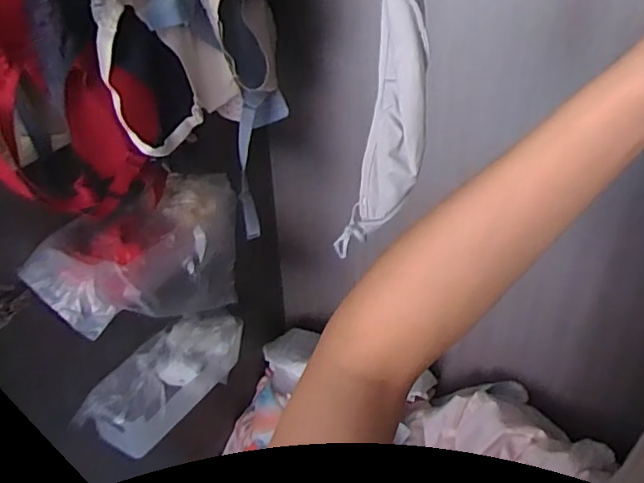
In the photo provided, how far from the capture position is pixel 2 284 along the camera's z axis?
2.069ft

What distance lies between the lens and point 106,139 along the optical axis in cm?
62.4

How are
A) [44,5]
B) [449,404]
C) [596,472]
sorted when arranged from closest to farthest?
1. [44,5]
2. [596,472]
3. [449,404]

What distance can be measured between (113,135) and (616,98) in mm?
513

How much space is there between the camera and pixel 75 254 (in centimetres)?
64.5

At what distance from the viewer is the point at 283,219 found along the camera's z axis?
1.146 metres

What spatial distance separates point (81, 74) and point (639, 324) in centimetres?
83.5

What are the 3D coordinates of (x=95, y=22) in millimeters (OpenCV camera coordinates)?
(-212, -205, 522)

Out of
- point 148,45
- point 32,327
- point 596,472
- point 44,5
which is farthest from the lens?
point 596,472

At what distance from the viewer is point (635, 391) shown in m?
0.893

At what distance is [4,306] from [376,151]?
1.539 feet

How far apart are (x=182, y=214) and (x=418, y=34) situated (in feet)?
1.504

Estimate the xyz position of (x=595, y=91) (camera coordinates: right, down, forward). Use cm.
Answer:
(13.4, -7.3, 27.3)

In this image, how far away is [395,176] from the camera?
44.1 cm

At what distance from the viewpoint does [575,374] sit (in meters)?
0.945

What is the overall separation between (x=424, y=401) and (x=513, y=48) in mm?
656

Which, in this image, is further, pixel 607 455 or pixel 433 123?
pixel 607 455

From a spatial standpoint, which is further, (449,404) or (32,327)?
(449,404)

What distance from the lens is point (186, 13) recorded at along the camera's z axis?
631 mm

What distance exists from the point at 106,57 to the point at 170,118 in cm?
12.4

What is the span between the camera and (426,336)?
321 millimetres

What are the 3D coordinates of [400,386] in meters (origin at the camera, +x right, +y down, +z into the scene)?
(0.046, 0.086, 0.330)
